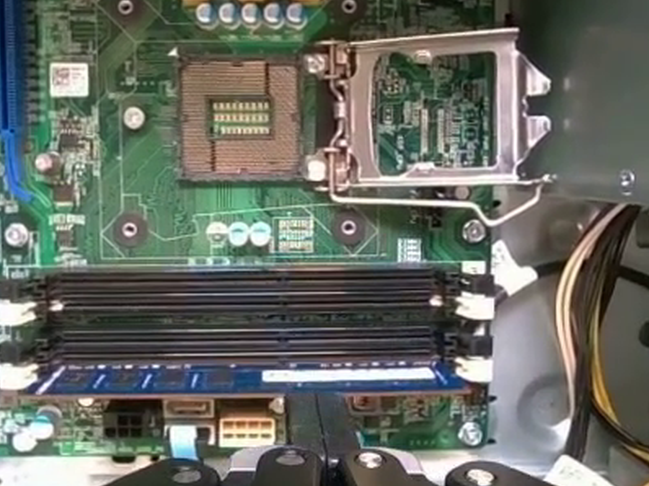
[request] Tell me the distance between the motherboard near <124, 142> and the spot at <573, 207>.
[reply] 16.2 centimetres.
[request] Work out how far the spot at <291, 137> is from the camera's viewpoint.
[reply] 21.8 centimetres.
[request] How far is the ram near <238, 375> from me, looking through this camera?
[reply] 20.9 centimetres.
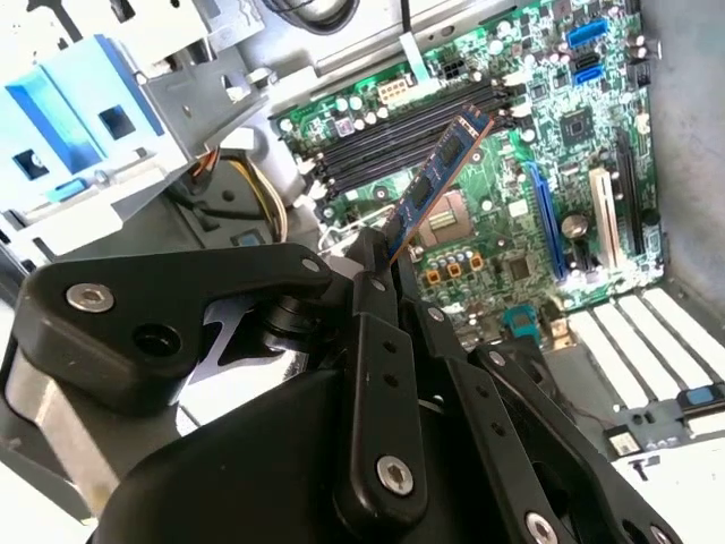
[request] Tell me the distance between the ram near <444, 169> and the spot at <656, 28>.
[reply] 23.8 centimetres.
[request] Work out how far the spot at <64, 68> is from the camera's viewpoint.
[reply] 16.0 centimetres.
[request] How far is the ram near <444, 169> from me, looking through this camera?
[reply] 13.4 centimetres.
